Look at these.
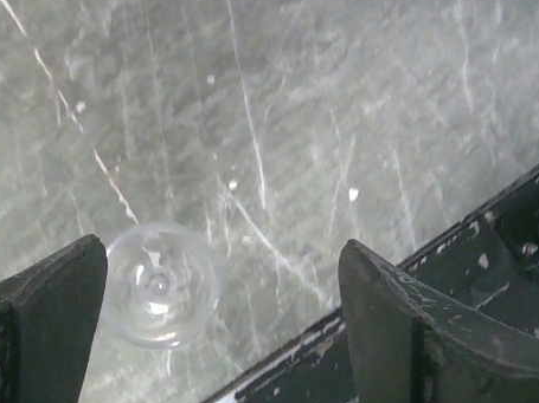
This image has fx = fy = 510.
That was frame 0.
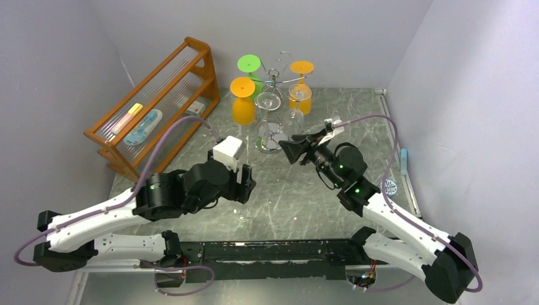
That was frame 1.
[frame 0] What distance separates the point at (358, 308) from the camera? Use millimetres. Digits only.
125
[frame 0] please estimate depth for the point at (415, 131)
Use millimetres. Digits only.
477
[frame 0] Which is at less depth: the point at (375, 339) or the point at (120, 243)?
point at (375, 339)
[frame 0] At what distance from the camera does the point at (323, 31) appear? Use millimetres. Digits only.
472
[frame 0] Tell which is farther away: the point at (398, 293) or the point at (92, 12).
point at (92, 12)
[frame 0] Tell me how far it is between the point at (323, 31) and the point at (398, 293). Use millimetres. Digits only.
412
